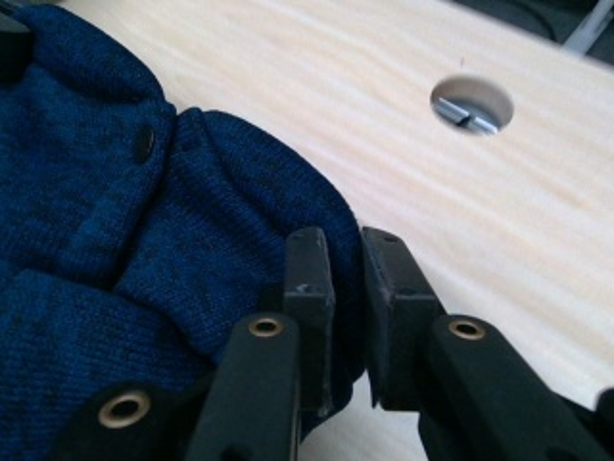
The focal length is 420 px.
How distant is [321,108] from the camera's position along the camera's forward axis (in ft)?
0.84

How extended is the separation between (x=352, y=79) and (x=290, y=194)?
18.7 cm

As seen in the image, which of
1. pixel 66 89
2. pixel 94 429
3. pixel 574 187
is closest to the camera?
pixel 94 429

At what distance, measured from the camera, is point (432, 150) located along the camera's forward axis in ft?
0.78

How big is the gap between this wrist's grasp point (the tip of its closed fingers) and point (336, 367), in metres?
0.03

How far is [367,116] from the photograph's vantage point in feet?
0.83

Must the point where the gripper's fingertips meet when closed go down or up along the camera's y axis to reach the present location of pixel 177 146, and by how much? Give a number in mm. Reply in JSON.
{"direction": "up", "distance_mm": 31}

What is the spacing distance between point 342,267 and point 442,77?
0.708 feet

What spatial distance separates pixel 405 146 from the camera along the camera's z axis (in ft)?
0.79

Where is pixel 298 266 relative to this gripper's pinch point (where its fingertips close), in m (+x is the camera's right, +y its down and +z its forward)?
(-0.008, 0.001, -0.030)

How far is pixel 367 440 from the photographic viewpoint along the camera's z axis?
0.17m

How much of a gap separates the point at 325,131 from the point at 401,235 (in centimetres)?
7.9

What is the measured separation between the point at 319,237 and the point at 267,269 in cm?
2.1

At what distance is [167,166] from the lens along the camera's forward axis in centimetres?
11.9

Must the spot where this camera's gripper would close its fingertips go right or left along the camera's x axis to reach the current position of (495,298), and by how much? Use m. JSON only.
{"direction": "right", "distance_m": 0.081}

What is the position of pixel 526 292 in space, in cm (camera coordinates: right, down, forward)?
(10.2, 2.9, 19.5)

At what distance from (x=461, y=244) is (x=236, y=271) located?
13.9 cm

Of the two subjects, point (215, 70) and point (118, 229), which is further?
point (215, 70)

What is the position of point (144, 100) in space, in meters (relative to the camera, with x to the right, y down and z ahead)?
(-0.052, -0.042, 0.134)

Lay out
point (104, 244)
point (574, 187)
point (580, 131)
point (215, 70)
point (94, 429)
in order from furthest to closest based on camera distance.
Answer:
point (215, 70) > point (580, 131) > point (574, 187) > point (104, 244) > point (94, 429)

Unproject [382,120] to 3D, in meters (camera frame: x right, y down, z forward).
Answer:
(0.045, -0.066, 0.251)

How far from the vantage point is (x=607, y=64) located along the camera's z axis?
1.28 m

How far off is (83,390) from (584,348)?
0.635 feet

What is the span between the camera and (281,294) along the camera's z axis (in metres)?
0.08

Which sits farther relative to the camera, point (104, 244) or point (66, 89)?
point (66, 89)

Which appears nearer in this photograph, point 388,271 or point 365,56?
point 388,271

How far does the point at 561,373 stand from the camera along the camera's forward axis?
6.97 inches
